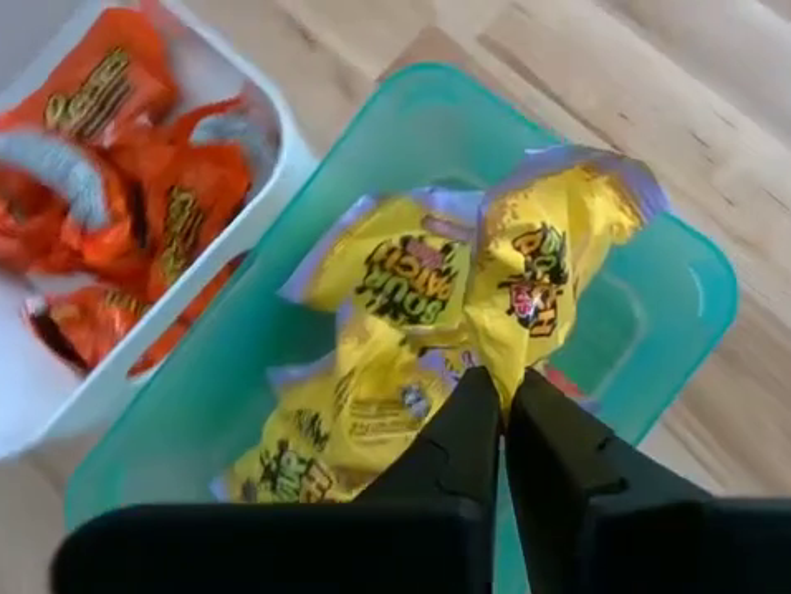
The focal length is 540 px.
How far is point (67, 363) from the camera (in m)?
0.213
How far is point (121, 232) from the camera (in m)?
0.204
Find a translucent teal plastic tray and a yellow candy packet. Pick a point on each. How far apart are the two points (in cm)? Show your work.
Translucent teal plastic tray: at (436, 131), depth ≈ 18.6 cm
Yellow candy packet: at (580, 197), depth ≈ 11.5 cm
Gap across the image ≈ 4.9 cm
Depth gap = 18.6 − 11.5 = 7.1 cm
Total distance = √(gap across the image² + depth gap²) = √(4.9² + 7.1²) = 8.6 cm
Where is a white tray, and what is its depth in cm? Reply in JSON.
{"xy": [35, 404], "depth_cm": 18.4}
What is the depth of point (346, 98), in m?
0.243
